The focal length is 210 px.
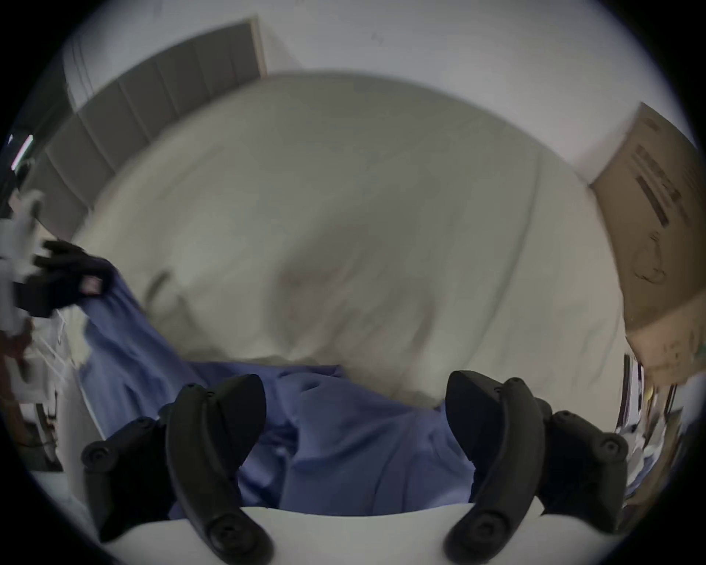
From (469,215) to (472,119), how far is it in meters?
0.36

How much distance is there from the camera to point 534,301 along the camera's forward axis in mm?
171

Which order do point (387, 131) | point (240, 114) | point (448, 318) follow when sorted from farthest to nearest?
point (240, 114), point (387, 131), point (448, 318)

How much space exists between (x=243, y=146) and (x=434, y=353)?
14.63 inches

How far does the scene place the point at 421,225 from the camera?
0.649ft

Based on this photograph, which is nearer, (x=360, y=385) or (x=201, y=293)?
(x=360, y=385)

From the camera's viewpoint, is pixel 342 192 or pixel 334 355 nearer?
pixel 334 355

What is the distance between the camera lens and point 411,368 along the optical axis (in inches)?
5.80

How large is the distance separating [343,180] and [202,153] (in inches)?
10.79

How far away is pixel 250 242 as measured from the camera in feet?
0.61

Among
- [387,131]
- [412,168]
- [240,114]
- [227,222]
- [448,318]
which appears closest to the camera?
[448,318]

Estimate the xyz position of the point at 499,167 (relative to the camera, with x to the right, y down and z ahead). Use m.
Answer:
(0.246, -0.194, 0.259)

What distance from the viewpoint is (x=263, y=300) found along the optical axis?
16.4 cm

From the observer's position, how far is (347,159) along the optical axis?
0.23 m

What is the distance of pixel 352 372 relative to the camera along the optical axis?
0.477 ft

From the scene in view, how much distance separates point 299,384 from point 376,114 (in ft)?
1.37

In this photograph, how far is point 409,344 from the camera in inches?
6.07

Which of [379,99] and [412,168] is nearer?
[412,168]

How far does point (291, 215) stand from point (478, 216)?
0.21m

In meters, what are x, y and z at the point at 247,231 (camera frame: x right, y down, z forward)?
(-0.106, -0.051, 0.190)

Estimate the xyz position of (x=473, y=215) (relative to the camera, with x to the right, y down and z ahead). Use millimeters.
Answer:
(140, -79, 209)

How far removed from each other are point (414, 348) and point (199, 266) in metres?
0.21

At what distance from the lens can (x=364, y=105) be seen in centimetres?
31.5
